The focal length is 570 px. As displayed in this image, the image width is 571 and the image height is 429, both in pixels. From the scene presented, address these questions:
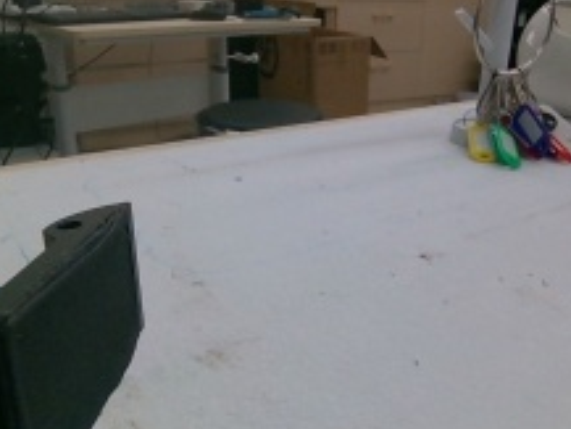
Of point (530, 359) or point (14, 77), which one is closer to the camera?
point (530, 359)

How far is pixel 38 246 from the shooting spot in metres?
0.31

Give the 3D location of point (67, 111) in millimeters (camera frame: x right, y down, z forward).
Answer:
(-649, -307, 1736)

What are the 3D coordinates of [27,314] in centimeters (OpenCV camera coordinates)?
(-2.8, 1.1, 6.5)

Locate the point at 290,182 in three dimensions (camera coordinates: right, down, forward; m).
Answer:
(0.004, -0.023, 0.419)

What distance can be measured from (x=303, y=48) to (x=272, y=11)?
187 mm

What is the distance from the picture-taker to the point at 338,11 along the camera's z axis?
2.44 meters

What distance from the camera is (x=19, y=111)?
5.805 ft

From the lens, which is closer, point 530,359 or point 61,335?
point 61,335

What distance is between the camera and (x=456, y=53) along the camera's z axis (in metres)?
2.92

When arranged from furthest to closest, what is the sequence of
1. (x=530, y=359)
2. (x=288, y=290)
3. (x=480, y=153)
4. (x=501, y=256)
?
(x=480, y=153), (x=501, y=256), (x=288, y=290), (x=530, y=359)

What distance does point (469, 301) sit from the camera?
0.864 ft

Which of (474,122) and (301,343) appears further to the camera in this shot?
(474,122)

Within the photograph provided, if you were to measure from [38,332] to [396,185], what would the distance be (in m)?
0.37

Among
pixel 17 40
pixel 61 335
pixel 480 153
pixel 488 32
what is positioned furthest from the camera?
pixel 17 40

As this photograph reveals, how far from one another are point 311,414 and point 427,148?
14.68 inches

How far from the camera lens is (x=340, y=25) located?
2465 mm

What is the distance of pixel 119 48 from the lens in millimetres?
1834

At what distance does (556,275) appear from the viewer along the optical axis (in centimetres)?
29.0

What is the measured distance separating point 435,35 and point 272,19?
1219 mm

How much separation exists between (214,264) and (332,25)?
232.4cm

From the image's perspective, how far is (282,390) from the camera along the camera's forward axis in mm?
203

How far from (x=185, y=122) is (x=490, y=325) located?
187.9 cm
